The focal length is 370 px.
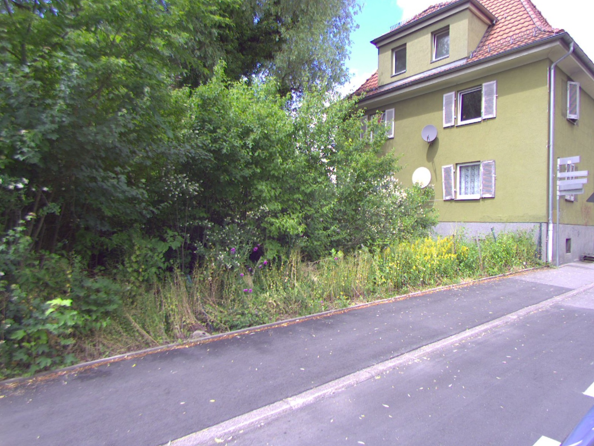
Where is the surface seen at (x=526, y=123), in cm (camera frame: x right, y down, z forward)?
(766, -319, 1207)

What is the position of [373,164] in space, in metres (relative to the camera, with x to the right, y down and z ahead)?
(1.82, -1.33, 8.74)

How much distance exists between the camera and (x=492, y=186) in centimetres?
1293

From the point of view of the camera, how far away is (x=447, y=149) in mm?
14313

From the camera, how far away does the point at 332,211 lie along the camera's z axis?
8.60 metres

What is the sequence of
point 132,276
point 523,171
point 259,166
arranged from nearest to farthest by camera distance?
point 132,276, point 259,166, point 523,171

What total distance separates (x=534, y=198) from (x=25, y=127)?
13.2 metres

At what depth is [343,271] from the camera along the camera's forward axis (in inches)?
260

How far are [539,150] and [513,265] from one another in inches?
161

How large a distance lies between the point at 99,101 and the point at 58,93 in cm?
35

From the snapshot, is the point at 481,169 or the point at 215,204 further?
the point at 481,169

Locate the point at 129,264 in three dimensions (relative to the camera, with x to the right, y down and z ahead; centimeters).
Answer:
(-222, 54, 503)

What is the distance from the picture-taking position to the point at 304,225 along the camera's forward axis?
21.0ft

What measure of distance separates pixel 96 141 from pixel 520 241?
37.8ft

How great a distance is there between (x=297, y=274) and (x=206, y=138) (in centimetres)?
276

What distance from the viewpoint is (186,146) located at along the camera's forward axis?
203 inches

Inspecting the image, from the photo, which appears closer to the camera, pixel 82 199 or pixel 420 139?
pixel 82 199

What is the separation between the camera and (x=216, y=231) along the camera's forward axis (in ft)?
23.0

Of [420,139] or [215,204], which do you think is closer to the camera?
[215,204]

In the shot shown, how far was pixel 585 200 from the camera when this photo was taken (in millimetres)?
13972

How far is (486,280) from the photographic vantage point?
875cm

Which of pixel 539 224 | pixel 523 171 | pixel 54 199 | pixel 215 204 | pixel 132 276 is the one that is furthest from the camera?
pixel 523 171

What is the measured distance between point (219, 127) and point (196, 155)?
22.4 inches
